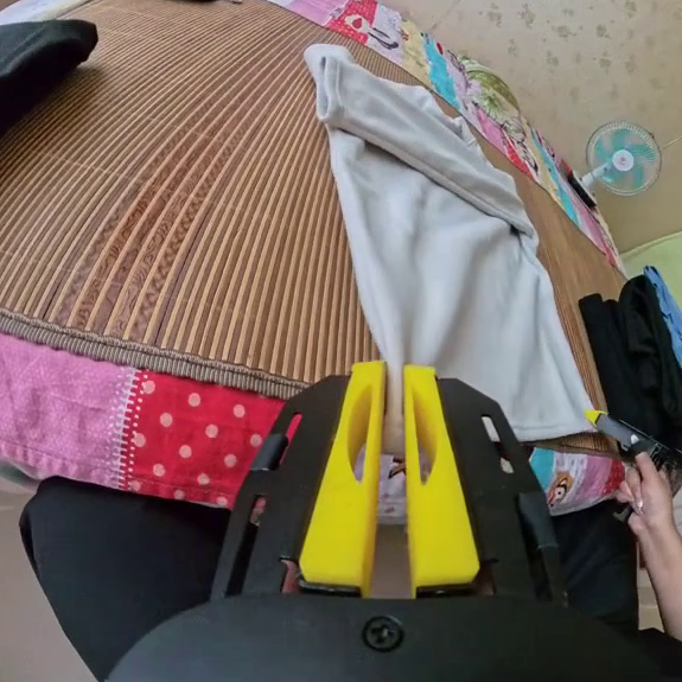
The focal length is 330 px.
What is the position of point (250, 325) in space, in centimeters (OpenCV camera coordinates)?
(-6.5, -1.2, 24.1)

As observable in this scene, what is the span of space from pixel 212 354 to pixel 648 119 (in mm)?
2261

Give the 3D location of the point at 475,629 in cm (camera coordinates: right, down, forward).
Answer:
(2.0, 4.7, 3.9)

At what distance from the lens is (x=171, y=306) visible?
220 mm

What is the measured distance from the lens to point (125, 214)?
231 mm

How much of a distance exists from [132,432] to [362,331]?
0.19 metres

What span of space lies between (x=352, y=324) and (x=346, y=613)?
249mm

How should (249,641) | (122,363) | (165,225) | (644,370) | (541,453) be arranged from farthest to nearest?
(644,370), (541,453), (165,225), (122,363), (249,641)

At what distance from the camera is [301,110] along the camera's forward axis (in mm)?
396

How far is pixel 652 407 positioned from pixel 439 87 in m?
1.02

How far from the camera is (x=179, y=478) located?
0.20 metres

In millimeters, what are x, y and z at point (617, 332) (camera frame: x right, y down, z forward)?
(604, -32, 573)

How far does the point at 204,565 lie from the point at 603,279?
129.7 cm

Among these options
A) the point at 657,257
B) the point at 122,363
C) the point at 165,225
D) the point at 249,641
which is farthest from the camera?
the point at 657,257

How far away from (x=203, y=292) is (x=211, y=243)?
0.154 feet

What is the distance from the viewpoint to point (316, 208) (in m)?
0.33

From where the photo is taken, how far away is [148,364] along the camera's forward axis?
0.648 ft

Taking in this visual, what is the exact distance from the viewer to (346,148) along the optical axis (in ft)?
1.20

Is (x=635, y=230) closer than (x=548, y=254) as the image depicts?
No

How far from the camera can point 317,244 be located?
12.08 inches

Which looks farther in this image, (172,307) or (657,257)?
(657,257)

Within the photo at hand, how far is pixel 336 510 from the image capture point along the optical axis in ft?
0.23

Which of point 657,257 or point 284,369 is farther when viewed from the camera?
point 657,257
